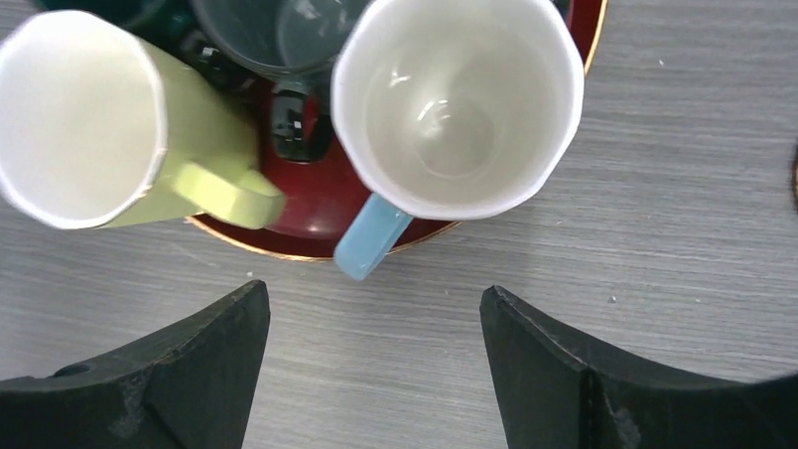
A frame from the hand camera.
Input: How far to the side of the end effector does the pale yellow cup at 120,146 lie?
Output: Looks like 11.7 cm left.
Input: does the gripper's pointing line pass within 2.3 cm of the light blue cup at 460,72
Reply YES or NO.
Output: NO
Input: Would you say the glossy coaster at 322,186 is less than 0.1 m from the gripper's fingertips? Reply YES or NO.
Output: NO
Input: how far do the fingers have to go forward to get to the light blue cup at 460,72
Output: Still 8.1 cm.
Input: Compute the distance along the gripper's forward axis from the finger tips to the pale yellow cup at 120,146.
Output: 7.8 cm in the pointing direction.
